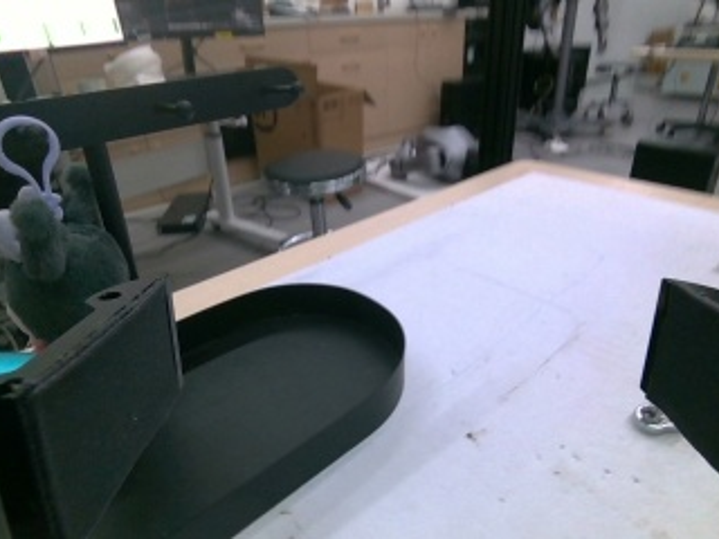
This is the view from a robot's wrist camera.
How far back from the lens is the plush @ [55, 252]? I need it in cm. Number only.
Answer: 23.6
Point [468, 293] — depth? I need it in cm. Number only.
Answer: 43.6
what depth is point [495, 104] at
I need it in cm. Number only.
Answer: 144.6
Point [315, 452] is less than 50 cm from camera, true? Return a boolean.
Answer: true
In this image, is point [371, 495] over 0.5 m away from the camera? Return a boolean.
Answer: false
